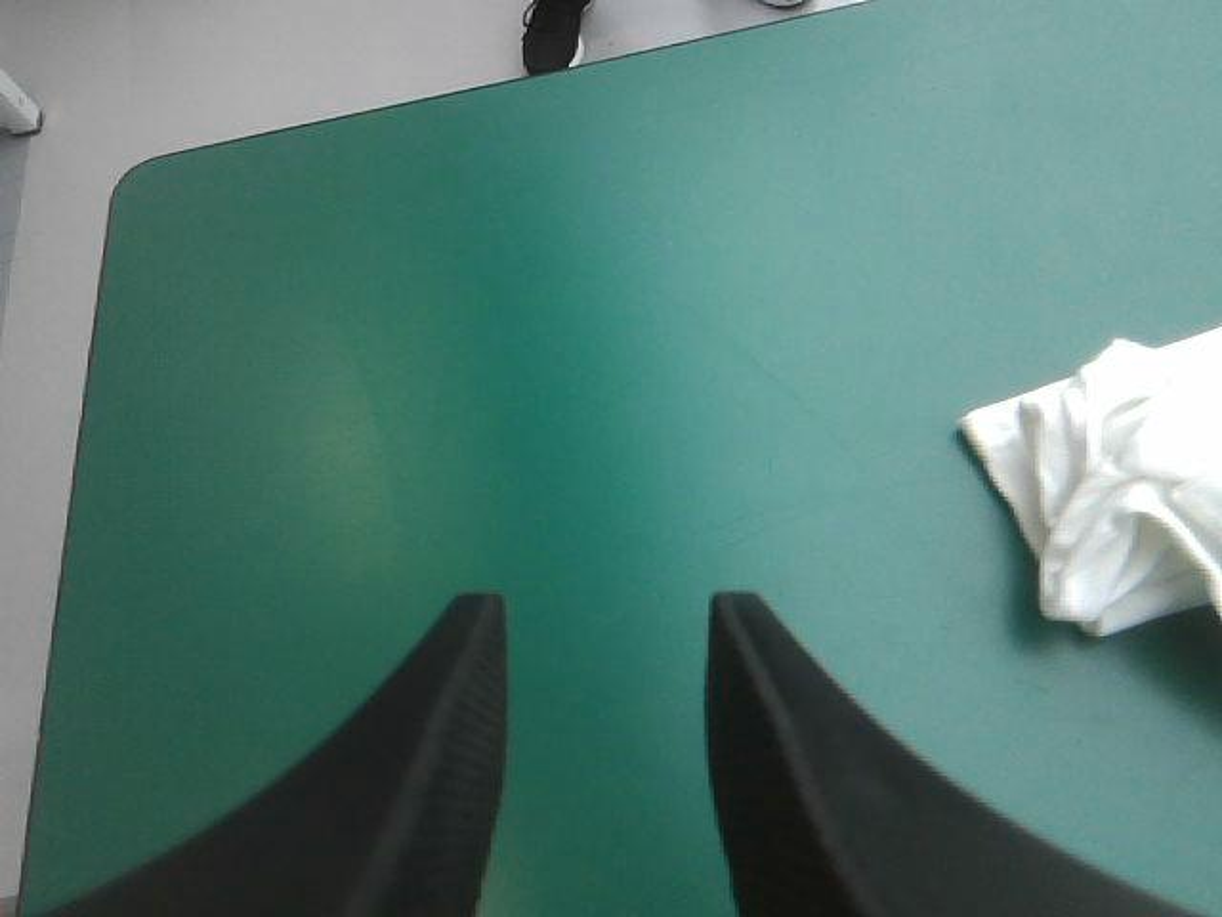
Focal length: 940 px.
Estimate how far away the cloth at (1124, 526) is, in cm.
44.9
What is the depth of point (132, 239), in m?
0.612
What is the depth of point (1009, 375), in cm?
47.6
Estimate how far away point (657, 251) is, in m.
0.545
